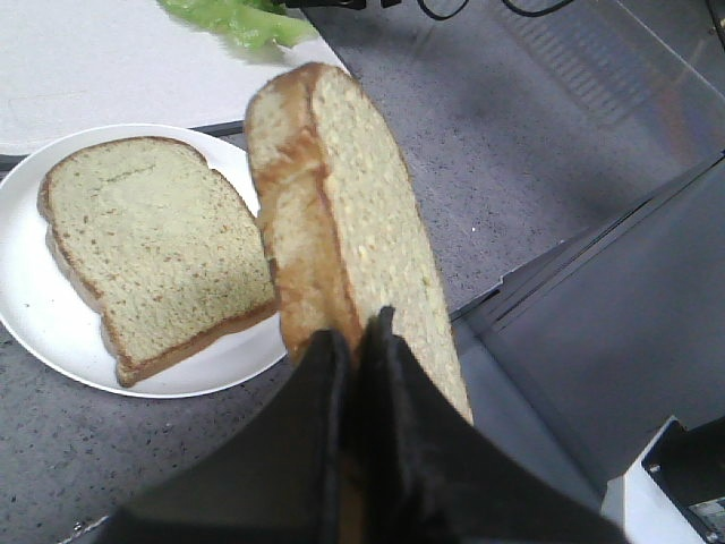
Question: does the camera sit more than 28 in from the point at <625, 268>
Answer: Yes.

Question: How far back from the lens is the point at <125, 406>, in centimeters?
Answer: 27.9 cm.

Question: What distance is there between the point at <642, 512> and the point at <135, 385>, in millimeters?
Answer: 442 mm.

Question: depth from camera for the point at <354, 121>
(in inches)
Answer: 6.2 in.

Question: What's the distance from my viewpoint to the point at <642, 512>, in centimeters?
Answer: 48.6 cm.

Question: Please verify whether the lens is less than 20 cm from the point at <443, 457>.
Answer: Yes.

